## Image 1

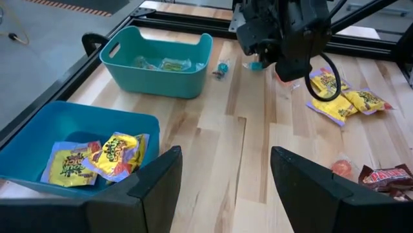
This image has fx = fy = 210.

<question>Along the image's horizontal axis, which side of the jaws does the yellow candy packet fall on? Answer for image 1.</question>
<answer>Left</answer>
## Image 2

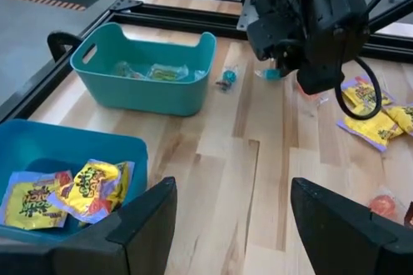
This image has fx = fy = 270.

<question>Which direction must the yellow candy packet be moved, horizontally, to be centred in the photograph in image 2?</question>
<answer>Right</answer>
